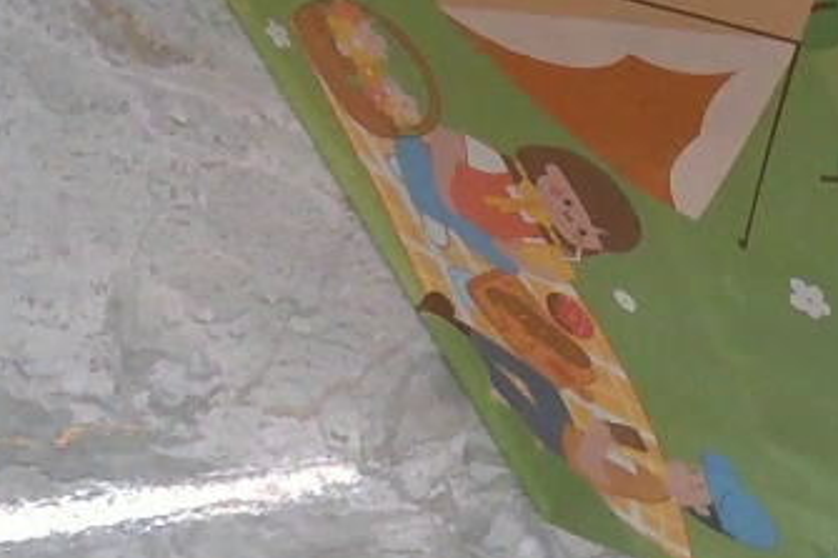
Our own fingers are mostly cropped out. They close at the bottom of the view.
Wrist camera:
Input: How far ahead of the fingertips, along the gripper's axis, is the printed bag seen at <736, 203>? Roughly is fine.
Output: About 7 centimeters along the axis.
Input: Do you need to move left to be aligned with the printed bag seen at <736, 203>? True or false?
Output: False.
